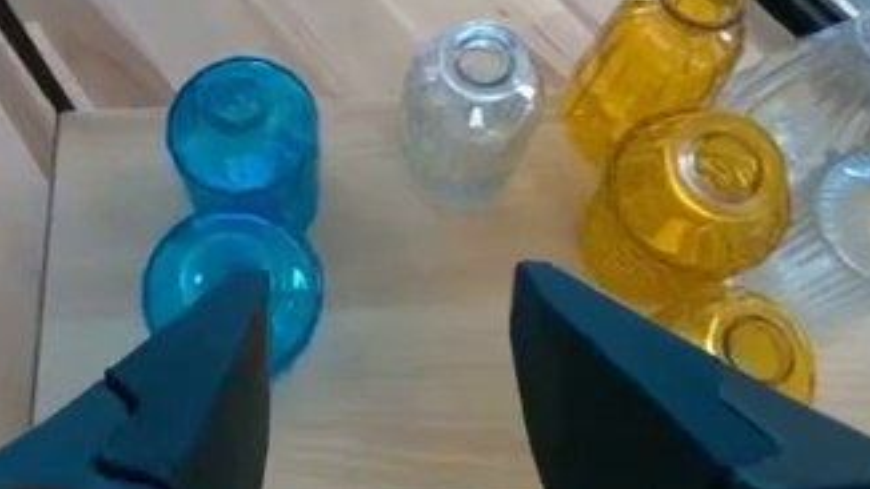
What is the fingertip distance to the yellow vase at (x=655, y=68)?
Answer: That's about 29.7 centimetres.
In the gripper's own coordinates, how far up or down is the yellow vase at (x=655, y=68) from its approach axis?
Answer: Shift 4.0 centimetres down.
